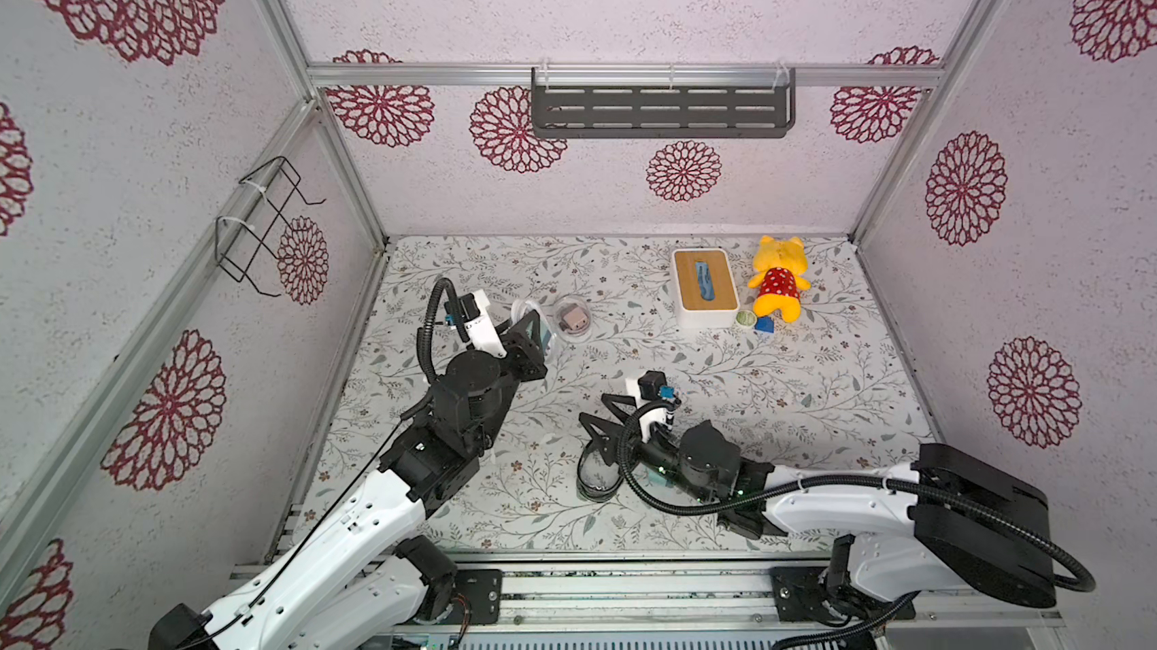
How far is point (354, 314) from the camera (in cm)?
115.6
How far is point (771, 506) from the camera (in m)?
0.582
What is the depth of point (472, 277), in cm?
116.6
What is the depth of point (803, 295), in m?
1.130
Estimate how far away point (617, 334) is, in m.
1.065
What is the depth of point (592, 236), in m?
1.248
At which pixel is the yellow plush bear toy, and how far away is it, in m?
(780, 264), 1.090 m
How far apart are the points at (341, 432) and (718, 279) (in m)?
0.795
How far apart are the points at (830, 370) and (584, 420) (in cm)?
56.4
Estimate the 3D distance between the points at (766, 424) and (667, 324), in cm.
28.1
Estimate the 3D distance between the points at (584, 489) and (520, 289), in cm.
47.5
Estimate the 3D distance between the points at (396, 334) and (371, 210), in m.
0.329
